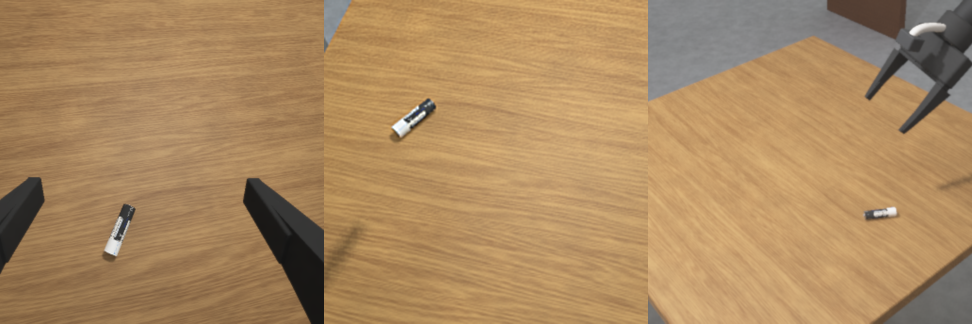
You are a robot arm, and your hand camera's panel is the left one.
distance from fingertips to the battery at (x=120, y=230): 23 cm
